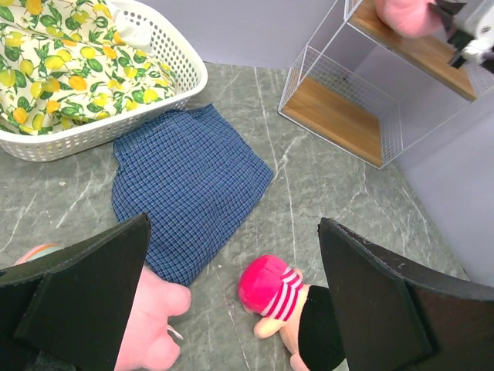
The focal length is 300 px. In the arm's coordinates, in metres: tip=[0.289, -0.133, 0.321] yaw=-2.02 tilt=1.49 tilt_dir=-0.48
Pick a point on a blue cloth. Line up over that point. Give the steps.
Blue cloth: at (189, 173)
Where the gripper would land: (154, 312)
Offset right in the image ~ 0.020 m
Offset up in the image ~ 0.209 m
Image right, in the arm's axes = (cos(yaw), sin(yaw)) = (cos(-2.02), sin(-2.02)) = (-0.434, -0.901)
Image up, in the arm's axes = (-sin(yaw), cos(yaw)) = (0.901, -0.434)
Move = offset right * image right + offset up * image up = 0.020 * (-0.434, -0.901) + 0.209 * (0.901, -0.434) = (0.180, -0.109) m
New position = tip + move = (0.289, -0.133) + (0.180, -0.109) = (0.469, -0.242) m
Distance to move = sqrt(0.180**2 + (-0.109)**2) = 0.210 m
Already lined up (within 0.02 m)? 0.210 >= 0.02, so no
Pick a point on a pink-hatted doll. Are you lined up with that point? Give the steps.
Pink-hatted doll: at (294, 308)
Where the gripper would land: (154, 312)
Offset right in the image ~ 0.186 m
Offset up in the image ~ 0.027 m
Image right, in the arm's axes = (cos(yaw), sin(yaw)) = (cos(-2.02), sin(-2.02)) = (-0.434, -0.901)
Image up, in the arm's axes = (-sin(yaw), cos(yaw)) = (0.901, -0.434)
Move = offset right * image right + offset up * image up = 0.186 * (-0.434, -0.901) + 0.027 * (0.901, -0.434) = (-0.056, -0.179) m
New position = tip + move = (0.289, -0.133) + (-0.056, -0.179) = (0.233, -0.312) m
Distance to move = sqrt((-0.056)**2 + (-0.179)**2) = 0.188 m
Lined up (within 0.02 m)? 0.188 >= 0.02, so no
